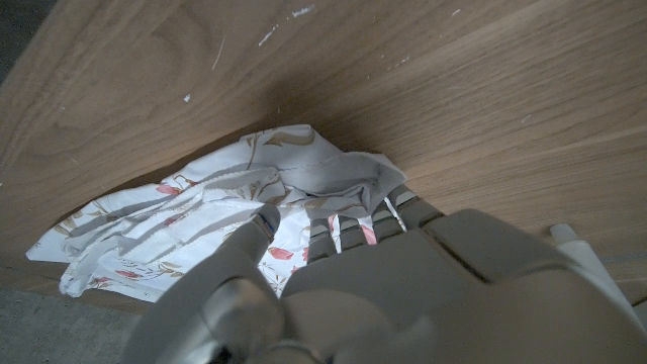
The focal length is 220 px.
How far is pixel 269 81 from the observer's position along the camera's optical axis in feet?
0.39

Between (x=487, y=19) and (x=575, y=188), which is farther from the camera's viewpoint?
(x=575, y=188)

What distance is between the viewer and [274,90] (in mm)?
122

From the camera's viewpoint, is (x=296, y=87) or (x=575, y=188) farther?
(x=575, y=188)

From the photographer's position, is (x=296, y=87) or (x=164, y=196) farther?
(x=164, y=196)

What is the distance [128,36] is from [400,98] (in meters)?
0.14

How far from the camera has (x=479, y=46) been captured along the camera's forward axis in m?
0.10

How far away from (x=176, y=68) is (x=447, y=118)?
14.9 cm

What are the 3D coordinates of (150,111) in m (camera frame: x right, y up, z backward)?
(-0.101, 0.042, -0.135)

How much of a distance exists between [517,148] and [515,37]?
0.07 meters

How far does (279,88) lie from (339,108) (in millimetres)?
34

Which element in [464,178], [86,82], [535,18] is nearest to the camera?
[535,18]

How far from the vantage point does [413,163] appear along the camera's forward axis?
154 mm

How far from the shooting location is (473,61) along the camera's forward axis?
10.7 centimetres

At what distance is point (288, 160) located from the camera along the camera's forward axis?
140mm

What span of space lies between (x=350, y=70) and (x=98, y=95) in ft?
0.47

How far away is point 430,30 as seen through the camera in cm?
9.9

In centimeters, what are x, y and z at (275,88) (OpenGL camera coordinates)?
(-2.3, 4.9, -12.1)

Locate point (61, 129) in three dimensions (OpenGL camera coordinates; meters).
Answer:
(-0.170, 0.035, -0.149)

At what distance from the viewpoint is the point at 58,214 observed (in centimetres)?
22.5

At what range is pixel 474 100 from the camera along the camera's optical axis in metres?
0.12

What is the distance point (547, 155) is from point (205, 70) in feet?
0.69

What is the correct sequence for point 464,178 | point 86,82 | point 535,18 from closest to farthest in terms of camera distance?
point 535,18 → point 86,82 → point 464,178
